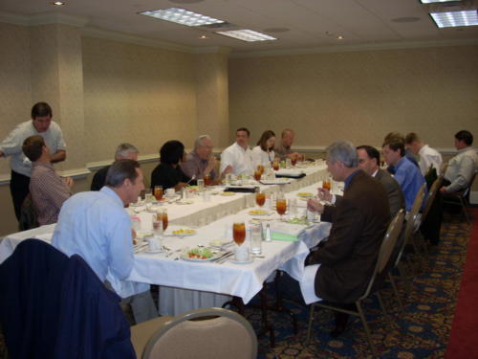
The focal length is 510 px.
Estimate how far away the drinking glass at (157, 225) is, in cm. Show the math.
Endpoints: (156, 214), (157, 235)
True size ≈ 14.3 cm
Apparent size = √((157 - 156)² + (235 - 214)²) = 21 px
Depth = focal length · true size / apparent size = 510 · 14.3 / 21 = 347.3 cm
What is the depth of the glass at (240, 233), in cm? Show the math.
Endpoints: (239, 222), (239, 245)
True size ≈ 14.3 cm
Apparent size = 245 - 222 = 23 px
Depth = focal length · true size / apparent size = 510 · 14.3 / 23 = 317.1 cm
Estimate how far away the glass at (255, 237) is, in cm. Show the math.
Endpoints: (255, 223), (256, 256)
True size ≈ 19.9 cm
Apparent size = √((256 - 255)² + (256 - 223)²) = 33 px
Depth = focal length · true size / apparent size = 510 · 19.9 / 33 = 307.5 cm
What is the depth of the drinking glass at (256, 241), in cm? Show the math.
Endpoints: (255, 223), (255, 255)
True size ≈ 19.7 cm
Apparent size = 255 - 223 = 32 px
Depth = focal length · true size / apparent size = 510 · 19.7 / 32 = 314.0 cm
